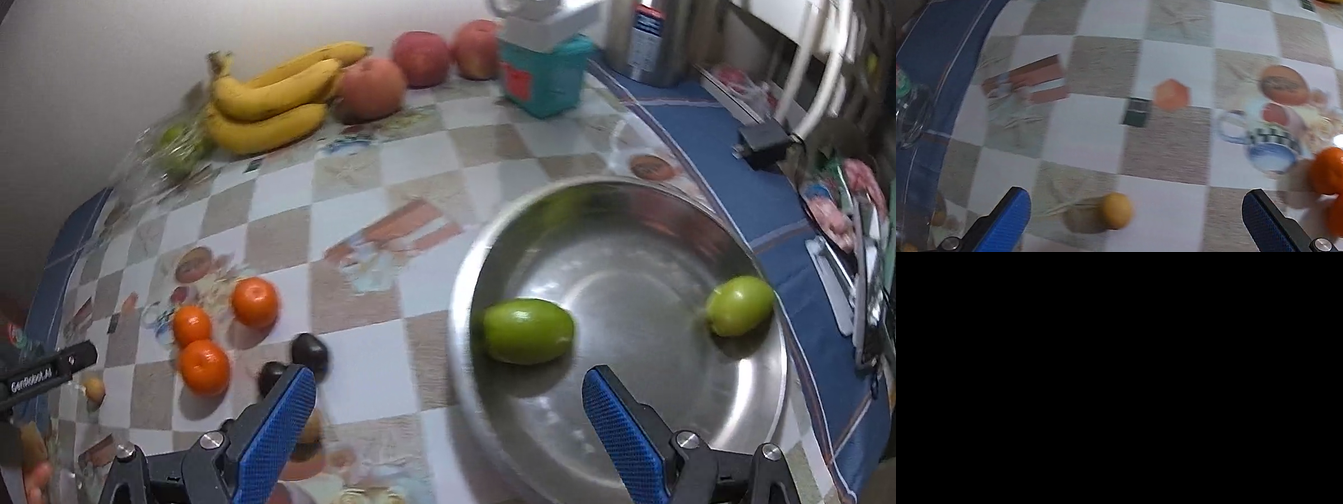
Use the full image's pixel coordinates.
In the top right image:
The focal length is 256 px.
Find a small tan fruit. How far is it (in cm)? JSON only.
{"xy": [1116, 210], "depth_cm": 15.7}
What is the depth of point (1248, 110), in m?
0.196
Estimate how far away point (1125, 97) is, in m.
0.211
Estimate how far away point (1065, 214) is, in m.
0.178
